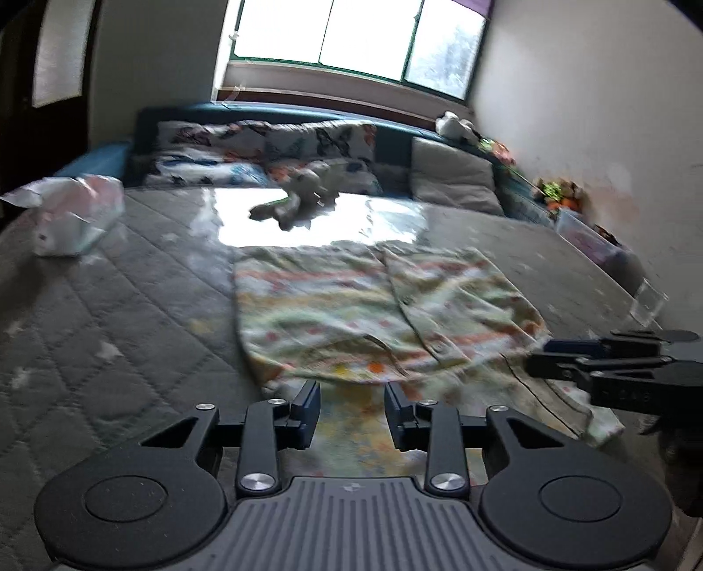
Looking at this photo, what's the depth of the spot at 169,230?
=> 13.6 inches
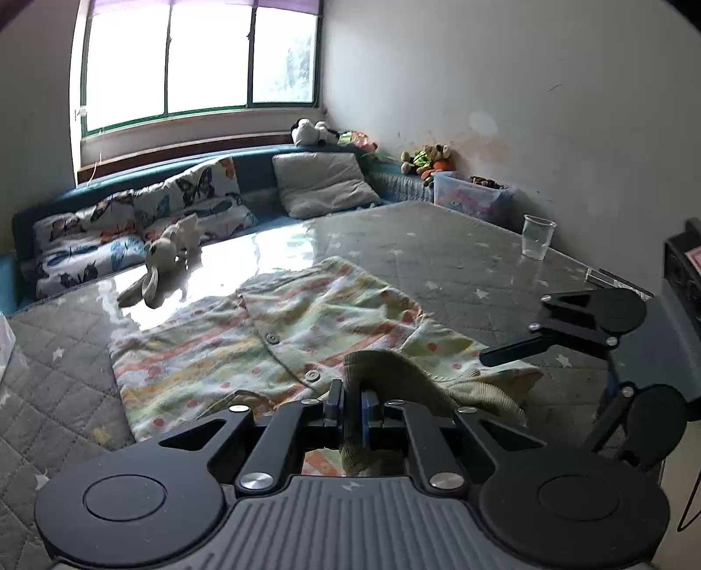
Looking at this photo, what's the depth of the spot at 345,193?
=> 72.8 inches
